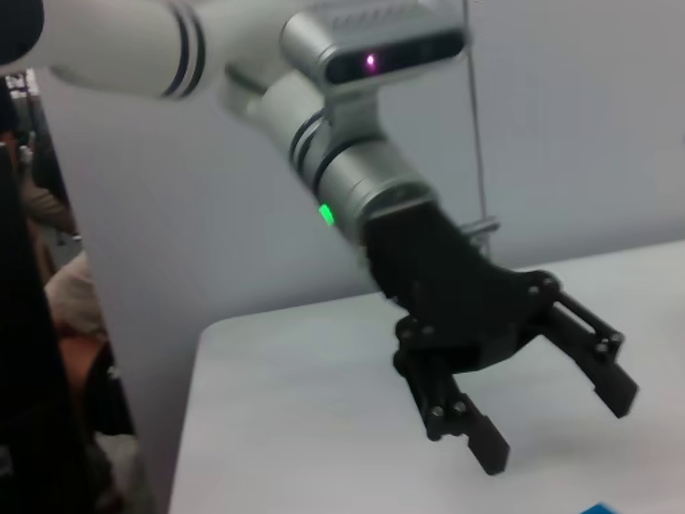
the point at (680, 300)-the point at (639, 407) closer to camera	The point at (639, 407)
sensor-to-point at (489, 315) distance	432 millimeters
nearer of the point at (596, 370) and the point at (214, 175)	The point at (596, 370)
